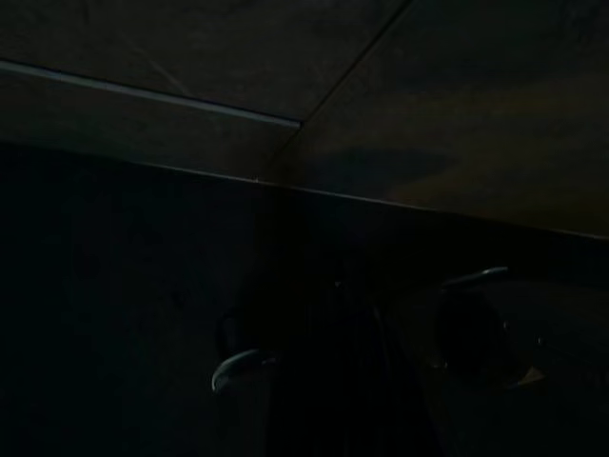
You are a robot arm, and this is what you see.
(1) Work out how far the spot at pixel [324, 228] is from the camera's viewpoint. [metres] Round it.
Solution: 0.72 m
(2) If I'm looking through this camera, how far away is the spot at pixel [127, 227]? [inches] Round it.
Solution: 24 in
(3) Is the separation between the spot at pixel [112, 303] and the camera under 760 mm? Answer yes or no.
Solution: yes
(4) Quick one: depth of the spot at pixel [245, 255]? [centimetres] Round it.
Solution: 67 cm
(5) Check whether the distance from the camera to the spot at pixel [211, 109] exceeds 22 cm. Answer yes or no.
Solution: yes
